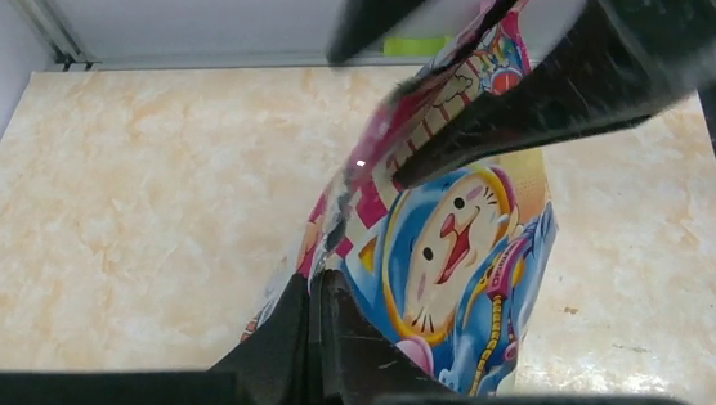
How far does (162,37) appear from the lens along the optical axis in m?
0.66

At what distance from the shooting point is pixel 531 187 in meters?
0.22

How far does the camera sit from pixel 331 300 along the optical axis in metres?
0.12

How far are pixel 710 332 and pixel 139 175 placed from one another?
0.50 metres

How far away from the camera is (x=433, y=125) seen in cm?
17.1

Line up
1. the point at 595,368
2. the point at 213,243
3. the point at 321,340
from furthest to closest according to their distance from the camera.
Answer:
the point at 213,243 → the point at 595,368 → the point at 321,340

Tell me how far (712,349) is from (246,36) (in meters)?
0.55

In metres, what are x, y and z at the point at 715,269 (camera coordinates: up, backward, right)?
(-0.052, -0.447, 0.275)

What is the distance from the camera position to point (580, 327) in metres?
0.43

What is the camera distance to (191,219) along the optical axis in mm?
508

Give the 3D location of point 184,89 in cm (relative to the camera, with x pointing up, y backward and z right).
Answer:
(12.3, -59.3, -18.9)

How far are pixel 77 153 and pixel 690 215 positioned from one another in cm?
57.4

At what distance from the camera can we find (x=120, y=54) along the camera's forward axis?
690mm

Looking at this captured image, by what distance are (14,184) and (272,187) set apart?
275 millimetres

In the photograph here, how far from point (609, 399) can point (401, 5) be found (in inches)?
6.29

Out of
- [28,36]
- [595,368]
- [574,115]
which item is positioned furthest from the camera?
[28,36]

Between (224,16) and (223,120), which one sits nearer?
(223,120)

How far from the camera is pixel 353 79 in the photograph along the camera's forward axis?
1.901ft

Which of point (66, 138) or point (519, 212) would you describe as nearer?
point (519, 212)

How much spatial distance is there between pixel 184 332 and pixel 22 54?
406 mm

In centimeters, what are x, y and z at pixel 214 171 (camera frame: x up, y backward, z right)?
(3.0, -53.4, -14.1)

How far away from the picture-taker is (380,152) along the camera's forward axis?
0.17 meters

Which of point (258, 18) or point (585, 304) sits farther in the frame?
point (258, 18)
